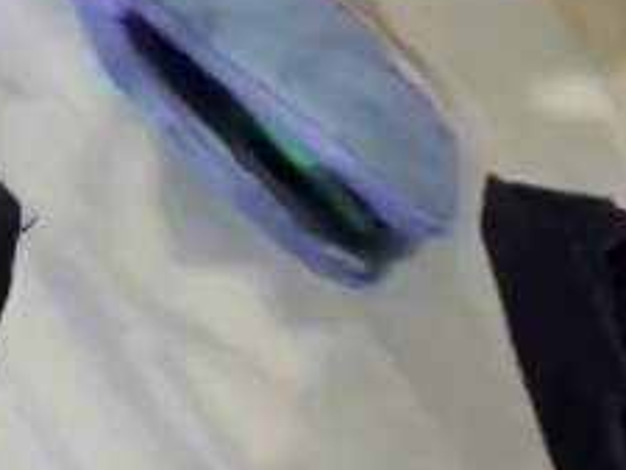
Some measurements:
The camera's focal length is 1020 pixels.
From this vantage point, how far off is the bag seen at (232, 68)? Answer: 33.7 centimetres
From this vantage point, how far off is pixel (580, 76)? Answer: 43.2 centimetres
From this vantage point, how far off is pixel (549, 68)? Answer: 43.1 centimetres
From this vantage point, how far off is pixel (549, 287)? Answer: 16.3 centimetres
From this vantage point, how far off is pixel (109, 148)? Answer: 44.2 centimetres
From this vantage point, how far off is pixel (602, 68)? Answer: 43.1 centimetres
